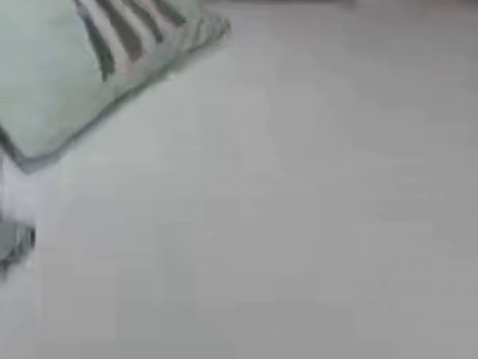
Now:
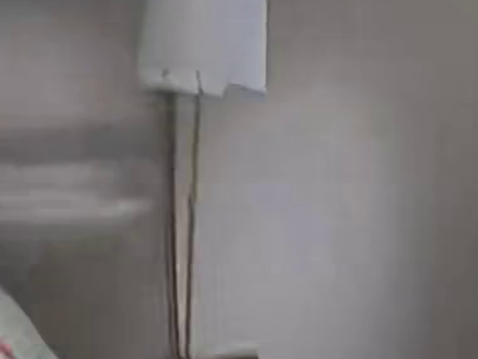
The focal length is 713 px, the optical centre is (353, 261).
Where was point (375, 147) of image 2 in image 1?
out of view
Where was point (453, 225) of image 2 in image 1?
out of view
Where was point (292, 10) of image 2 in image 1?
out of view
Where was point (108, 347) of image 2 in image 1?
out of view
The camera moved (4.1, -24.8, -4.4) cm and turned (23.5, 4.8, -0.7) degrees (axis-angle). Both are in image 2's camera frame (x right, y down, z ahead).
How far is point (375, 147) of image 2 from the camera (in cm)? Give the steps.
Same point in image 1: out of view, so can't triangulate
Depth by eye ≈ 264.4 cm
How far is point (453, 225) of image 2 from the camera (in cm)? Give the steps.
Same point in image 1: out of view, so can't triangulate
Depth by eye ≈ 266.4 cm
